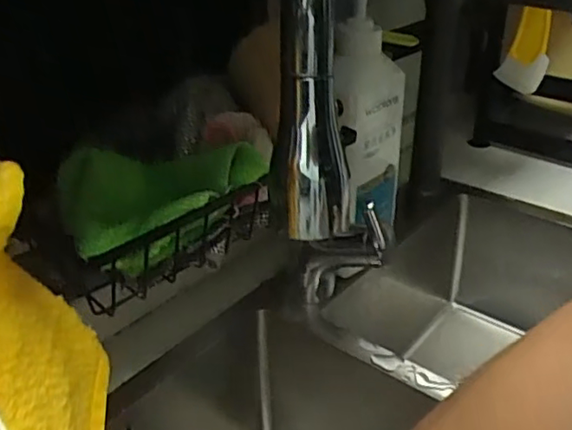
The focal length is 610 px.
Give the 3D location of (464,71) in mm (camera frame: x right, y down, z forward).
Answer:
(292, -234, 992)

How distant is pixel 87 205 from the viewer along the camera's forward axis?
35.4 centimetres

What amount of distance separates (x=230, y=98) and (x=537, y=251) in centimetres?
57.6

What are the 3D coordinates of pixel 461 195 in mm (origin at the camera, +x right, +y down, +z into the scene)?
(225, -25, 780)

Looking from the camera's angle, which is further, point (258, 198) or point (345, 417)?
point (345, 417)

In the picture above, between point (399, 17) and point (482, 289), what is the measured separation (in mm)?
412

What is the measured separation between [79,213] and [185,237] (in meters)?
0.073

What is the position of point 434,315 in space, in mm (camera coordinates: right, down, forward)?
(207, 139, 845)

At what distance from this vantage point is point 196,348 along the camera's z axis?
0.588 m

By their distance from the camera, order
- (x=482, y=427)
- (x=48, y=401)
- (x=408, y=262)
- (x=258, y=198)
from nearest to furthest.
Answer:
(x=48, y=401) < (x=482, y=427) < (x=258, y=198) < (x=408, y=262)

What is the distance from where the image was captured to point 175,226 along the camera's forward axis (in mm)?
369

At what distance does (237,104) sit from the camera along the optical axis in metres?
0.458

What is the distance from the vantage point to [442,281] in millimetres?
867

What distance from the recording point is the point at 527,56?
33.37 inches

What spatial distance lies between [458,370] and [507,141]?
0.355 m

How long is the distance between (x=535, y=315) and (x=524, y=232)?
145 millimetres

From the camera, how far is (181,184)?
415mm

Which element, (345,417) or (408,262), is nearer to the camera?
(345,417)

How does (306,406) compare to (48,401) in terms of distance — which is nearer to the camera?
(48,401)

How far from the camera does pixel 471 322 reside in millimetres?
836

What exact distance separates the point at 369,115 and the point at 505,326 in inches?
16.76

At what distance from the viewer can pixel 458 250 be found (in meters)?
0.838

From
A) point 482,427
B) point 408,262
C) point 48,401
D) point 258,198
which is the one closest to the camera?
point 48,401
